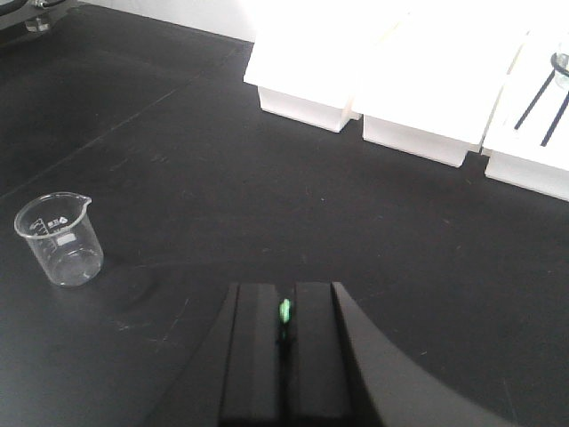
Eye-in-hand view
Prompt: Is the point at x=269, y=269 nearer to the camera than the point at x=410, y=170, or the other way round?
Options: the point at x=269, y=269 | the point at x=410, y=170
Response: the point at x=269, y=269

Prompt: Please report the distance between the lens and the point at x=61, y=260.
Options: 715 mm | 386 mm
Response: 386 mm

Prompt: The point at x=108, y=291 closer than 600 mm to the lens?
Options: No | Yes
Response: Yes

Prompt: What distance is the point at x=157, y=386 from the camera at?
Options: 340 mm | 203 mm
Response: 340 mm

Prompt: Depth estimate for the point at x=548, y=344, please.
Options: 174 mm | 372 mm
Response: 372 mm

